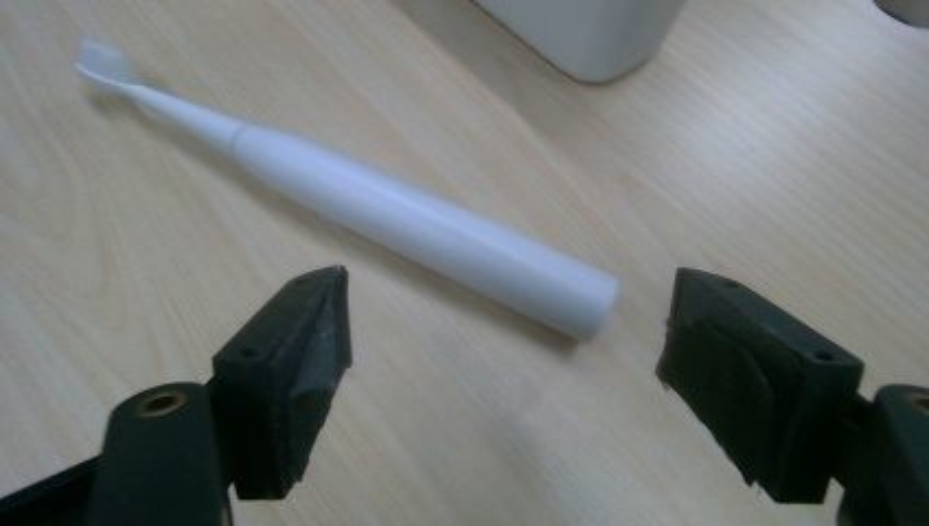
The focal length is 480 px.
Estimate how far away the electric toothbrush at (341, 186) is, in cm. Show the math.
Real span ≈ 2.4 cm
Endpoints: (327, 218), (354, 161)
Apparent span = sqrt((354 - 327)^2 + (218 - 161)^2) = 63 px
Depth = focal length * real span / apparent span = 480 * 2.4 / 63 = 18.3 cm
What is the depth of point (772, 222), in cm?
21.2
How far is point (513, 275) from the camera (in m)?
0.166
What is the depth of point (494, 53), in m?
0.238
